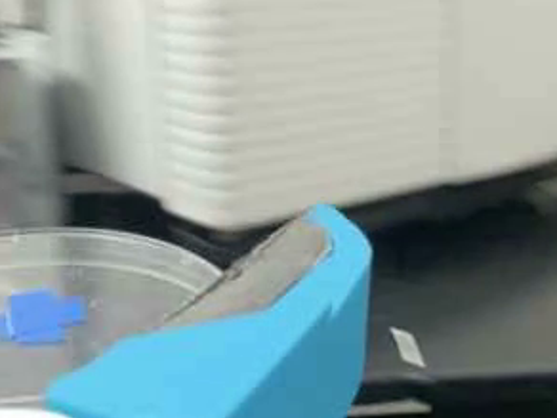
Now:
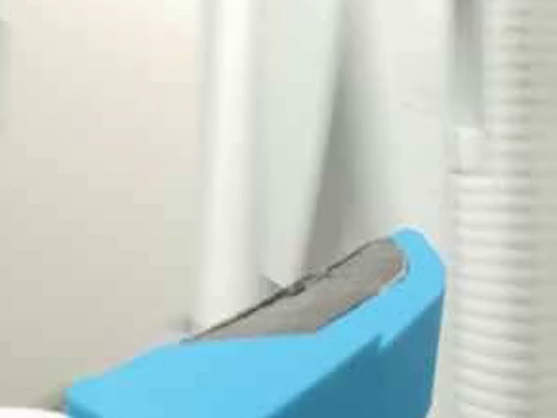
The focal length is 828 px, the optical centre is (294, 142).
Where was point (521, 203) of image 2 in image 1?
out of view
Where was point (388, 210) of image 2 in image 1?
out of view
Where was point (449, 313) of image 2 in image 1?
out of view
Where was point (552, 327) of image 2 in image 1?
out of view
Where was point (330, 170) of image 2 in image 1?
out of view
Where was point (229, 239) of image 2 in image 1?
out of view
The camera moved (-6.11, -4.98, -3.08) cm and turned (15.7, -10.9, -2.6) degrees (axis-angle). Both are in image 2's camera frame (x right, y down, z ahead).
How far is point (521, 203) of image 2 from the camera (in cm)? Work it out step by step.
Same point in image 1: out of view, so can't triangulate
Estimated depth ≈ 34.4 cm
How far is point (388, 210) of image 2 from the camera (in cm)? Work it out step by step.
Same point in image 1: out of view, so can't triangulate
Estimated depth ≈ 41.9 cm
